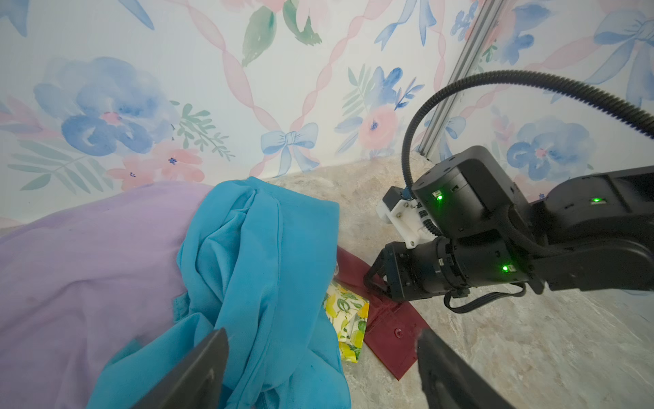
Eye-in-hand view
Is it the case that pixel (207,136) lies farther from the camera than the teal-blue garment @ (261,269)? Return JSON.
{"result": true}
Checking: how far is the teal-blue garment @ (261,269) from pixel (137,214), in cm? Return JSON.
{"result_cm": 17.7}
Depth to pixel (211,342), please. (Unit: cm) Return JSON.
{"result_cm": 8.2}
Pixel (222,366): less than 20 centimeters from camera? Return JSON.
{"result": true}
